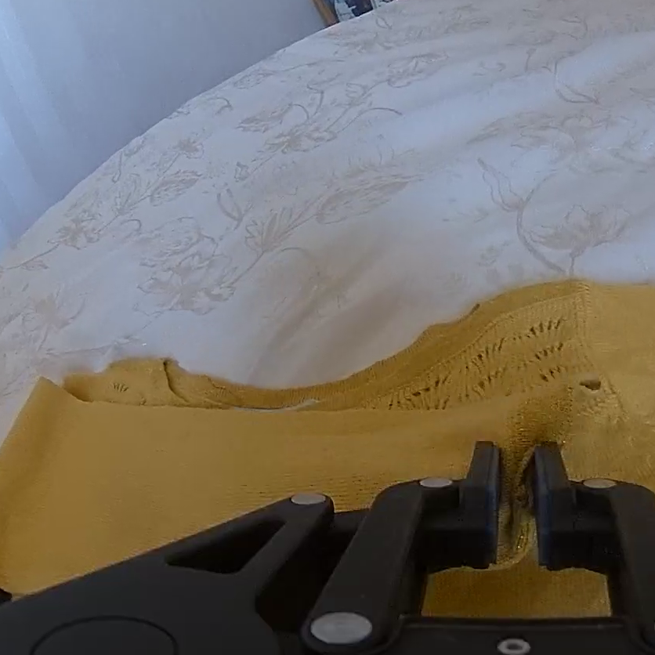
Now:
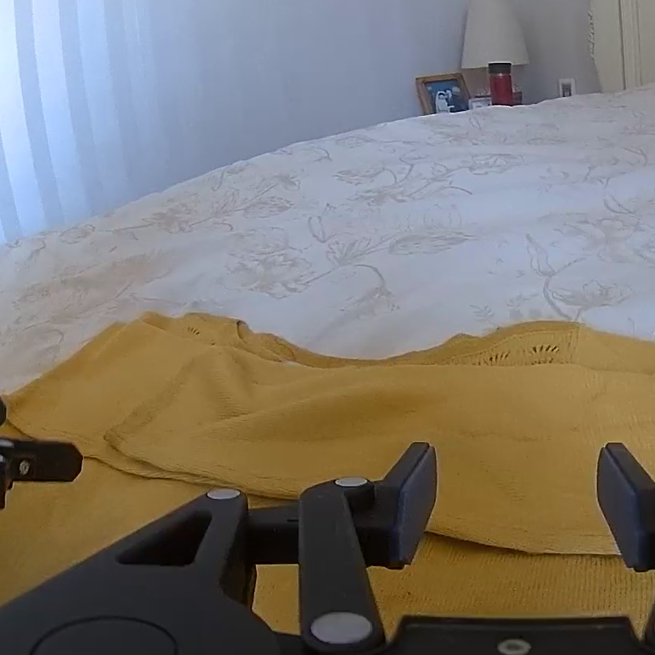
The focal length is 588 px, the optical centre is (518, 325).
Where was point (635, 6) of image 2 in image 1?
out of view
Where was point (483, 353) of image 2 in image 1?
[469, 349]
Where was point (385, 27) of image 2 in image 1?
out of view
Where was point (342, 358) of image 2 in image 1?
[297, 390]
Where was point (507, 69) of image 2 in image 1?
out of view
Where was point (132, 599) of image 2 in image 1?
on the gripper
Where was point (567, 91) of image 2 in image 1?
out of view
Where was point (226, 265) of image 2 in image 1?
[140, 282]
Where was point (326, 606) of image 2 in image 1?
on the gripper
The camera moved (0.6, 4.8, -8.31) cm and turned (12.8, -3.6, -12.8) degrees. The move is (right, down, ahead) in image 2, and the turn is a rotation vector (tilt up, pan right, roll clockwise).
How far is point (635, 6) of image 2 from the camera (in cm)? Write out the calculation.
Same point in image 1: out of view, so can't triangulate
Estimated depth ≈ 131.7 cm
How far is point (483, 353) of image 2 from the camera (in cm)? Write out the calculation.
Same point in image 1: (469, 349)
Lens distortion: small
With the camera's turn undone = (469, 349) rotated by (-12.8, 3.6, 12.8) degrees = (486, 475)
Disparity in y = 475 - 353 = 122 px
Pixels from centre = 475 - 325 = 150 px
Depth = (focal length * move down - pixels from centre * move ahead) / disparity = (588 * 4.8 - 150 * (-8.31)) / 122 = (2822.4 - (-1246.5)) / 122 = 4068.9 / 122 = 33.4 cm
